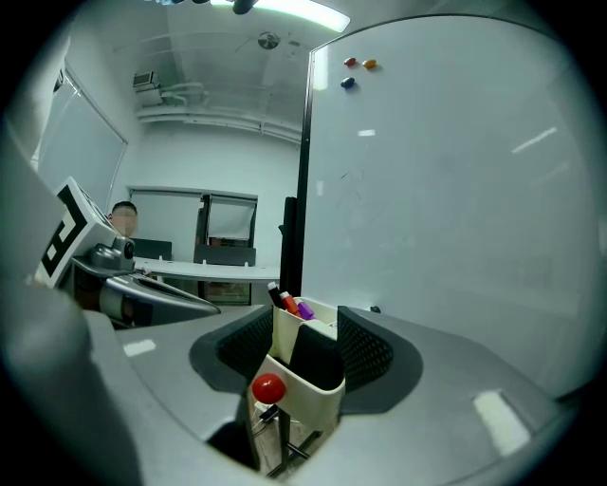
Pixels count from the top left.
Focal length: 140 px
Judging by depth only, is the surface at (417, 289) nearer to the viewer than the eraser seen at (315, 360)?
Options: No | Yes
No
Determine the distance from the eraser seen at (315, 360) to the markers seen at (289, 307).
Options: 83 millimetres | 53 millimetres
83 millimetres
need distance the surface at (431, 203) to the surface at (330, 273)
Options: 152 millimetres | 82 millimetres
152 millimetres
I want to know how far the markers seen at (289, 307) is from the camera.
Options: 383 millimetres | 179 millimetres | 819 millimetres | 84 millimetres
179 millimetres
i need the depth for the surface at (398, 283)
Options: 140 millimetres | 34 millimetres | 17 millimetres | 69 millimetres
140 millimetres
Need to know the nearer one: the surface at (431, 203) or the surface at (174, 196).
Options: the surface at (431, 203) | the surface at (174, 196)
the surface at (431, 203)
